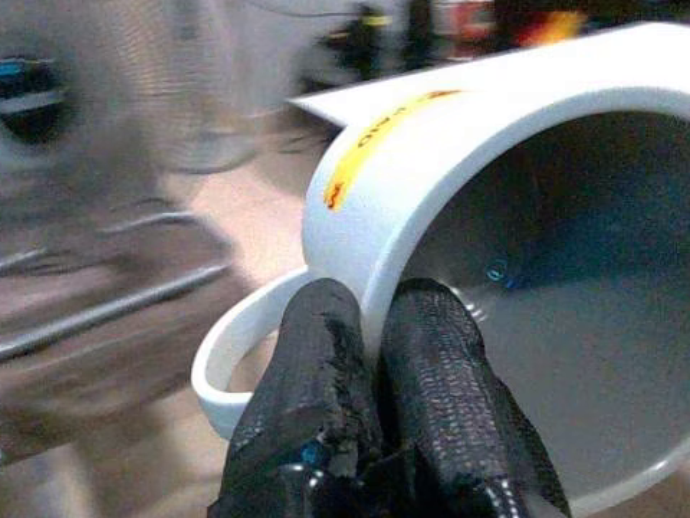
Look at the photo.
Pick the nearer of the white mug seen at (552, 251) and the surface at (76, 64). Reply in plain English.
It's the white mug seen at (552, 251).
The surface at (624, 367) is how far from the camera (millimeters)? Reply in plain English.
I'd say 118 millimetres.
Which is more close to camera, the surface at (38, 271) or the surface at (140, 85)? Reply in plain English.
The surface at (140, 85) is closer.
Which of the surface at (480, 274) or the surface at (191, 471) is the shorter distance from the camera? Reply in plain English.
It looks like the surface at (480, 274) is nearer.
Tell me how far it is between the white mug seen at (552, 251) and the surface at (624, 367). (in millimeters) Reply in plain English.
Around 35 millimetres, point to point.
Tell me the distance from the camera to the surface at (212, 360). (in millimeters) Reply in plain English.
I'd estimate 119 millimetres.
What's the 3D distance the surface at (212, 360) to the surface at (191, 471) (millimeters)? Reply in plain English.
Around 921 millimetres, point to point.
